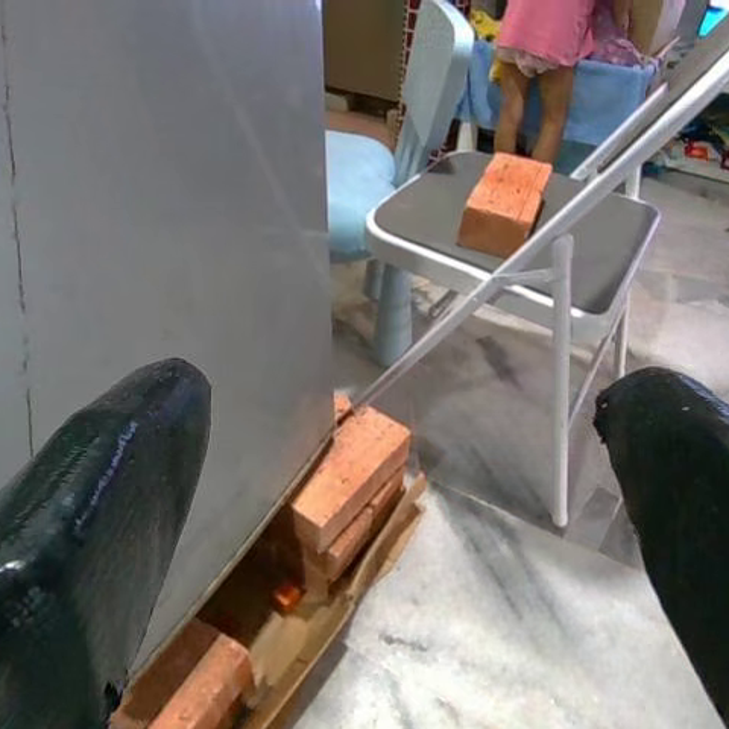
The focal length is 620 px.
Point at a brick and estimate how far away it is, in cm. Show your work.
Position in the image: (504, 202)
Endpoints: (467, 194), (538, 214)
Apparent size = sqrt((538 - 467)^2 + (214 - 194)^2) = 74 px
True size ≈ 10.1 cm
Depth = focal length * true size / apparent size = 620 * 10.1 / 74 = 84.6 cm
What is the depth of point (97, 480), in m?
0.07
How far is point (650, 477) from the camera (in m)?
0.09
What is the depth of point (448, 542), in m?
0.97
